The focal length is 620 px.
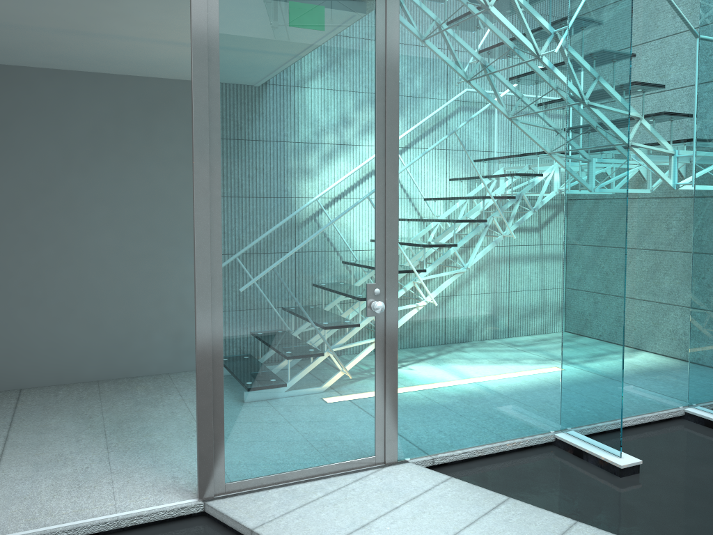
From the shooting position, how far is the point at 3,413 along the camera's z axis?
3.41 metres

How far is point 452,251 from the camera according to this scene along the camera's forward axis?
2806 mm

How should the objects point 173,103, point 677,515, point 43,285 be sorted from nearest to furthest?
point 677,515, point 43,285, point 173,103

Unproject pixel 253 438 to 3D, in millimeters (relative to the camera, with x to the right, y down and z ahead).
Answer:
(-410, 767, 2462)

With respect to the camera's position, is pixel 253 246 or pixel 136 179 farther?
pixel 136 179

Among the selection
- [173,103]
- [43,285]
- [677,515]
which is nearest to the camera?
[677,515]

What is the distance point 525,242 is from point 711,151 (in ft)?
4.19

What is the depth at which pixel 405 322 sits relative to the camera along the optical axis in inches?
107

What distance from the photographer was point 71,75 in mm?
3901

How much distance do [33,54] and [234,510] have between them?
2.77 meters

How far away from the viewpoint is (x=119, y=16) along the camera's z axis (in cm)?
282

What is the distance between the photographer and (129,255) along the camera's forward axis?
410 cm

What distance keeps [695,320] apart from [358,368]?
2.07m

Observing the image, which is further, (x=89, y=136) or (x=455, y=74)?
(x=89, y=136)

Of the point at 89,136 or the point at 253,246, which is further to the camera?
the point at 89,136

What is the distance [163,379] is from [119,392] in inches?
13.8

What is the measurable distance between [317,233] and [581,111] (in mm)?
1429

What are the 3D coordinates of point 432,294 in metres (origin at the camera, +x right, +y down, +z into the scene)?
(0.34, 0.22, 2.77)

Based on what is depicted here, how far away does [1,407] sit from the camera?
11.5 feet

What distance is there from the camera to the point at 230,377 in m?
2.41

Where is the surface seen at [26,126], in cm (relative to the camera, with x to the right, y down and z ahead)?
(-204, -74, 381)

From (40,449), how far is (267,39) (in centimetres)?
215

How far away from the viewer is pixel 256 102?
2.40 metres
